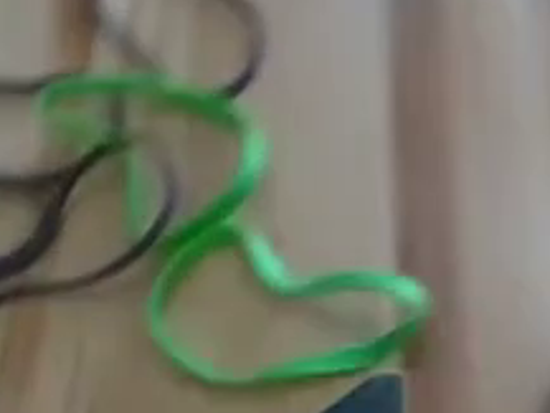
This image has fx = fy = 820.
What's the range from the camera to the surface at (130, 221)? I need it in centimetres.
About 22.9 centimetres from the camera.

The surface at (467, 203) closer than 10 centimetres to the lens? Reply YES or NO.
NO

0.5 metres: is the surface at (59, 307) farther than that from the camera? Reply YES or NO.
NO

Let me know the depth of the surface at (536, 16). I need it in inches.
Roughly 9.2 inches from the viewpoint.

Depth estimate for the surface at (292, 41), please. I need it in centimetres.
Maybe 24.9 centimetres.

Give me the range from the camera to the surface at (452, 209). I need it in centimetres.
It's 20.8 centimetres away.

